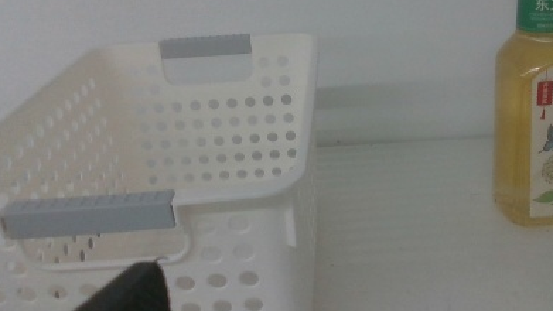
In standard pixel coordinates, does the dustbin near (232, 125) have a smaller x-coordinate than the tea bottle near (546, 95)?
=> Yes
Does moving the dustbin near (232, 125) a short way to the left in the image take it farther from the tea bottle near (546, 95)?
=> Yes
